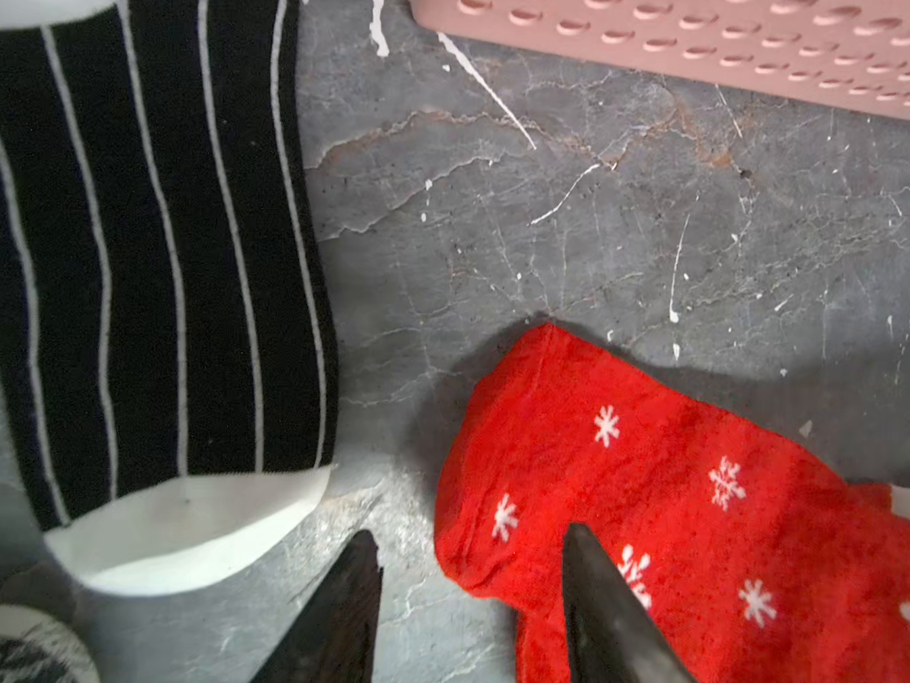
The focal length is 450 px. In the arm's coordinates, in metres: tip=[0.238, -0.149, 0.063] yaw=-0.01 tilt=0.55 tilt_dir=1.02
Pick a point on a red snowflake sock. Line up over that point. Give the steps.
Red snowflake sock: pixel (830, 613)
Spot straight below the gripper: (430, 483)
Offset right in the picture ≈ 0.120 m
Offset up in the picture ≈ -0.041 m
Picture right, in the arm's axes = (cos(yaw), sin(yaw)) = (cos(-0.01), sin(-0.01)) = (1.000, -0.010)
Picture up, in the arm's axes = (-sin(yaw), cos(yaw)) = (0.010, 1.000)
Move = offset right · picture right + offset up · picture up = 0.120 · (1.000, -0.010) + (-0.041) · (0.010, 1.000) = (0.120, -0.042) m
Goal = tip + move = (0.238, -0.149) + (0.120, -0.042) = (0.358, -0.191) m
Length of the move = √(0.120² + (-0.042)²) = 0.127 m
Lined up to begin with (within 0.02 m)? 0.127 ≥ 0.02, so no
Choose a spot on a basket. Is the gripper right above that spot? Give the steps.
Basket: pixel (870, 13)
Spot straight below the gripper: (430, 483)
Offset right in the picture ≈ 0.107 m
Offset up in the picture ≈ 0.121 m
Picture right, in the arm's axes = (cos(yaw), sin(yaw)) = (cos(-0.01), sin(-0.01)) = (1.000, -0.010)
Picture up, in the arm's axes = (-sin(yaw), cos(yaw)) = (0.010, 1.000)
Move = offset right · picture right + offset up · picture up = 0.107 · (1.000, -0.010) + 0.121 · (0.010, 1.000) = (0.108, 0.120) m
Goal = tip + move = (0.238, -0.149) + (0.108, 0.120) = (0.346, -0.029) m
Length of the move = √(0.108² + 0.120²) = 0.161 m
Lined up (within 0.02 m)? 0.161 ≥ 0.02, so no
